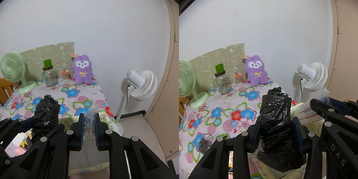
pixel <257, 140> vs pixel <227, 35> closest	Pixel <257, 140>
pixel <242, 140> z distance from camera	0.061 m
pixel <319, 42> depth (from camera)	0.723 m
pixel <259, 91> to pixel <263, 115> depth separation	0.396 m
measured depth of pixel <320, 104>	0.094 m
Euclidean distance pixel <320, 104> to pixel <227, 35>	0.630 m
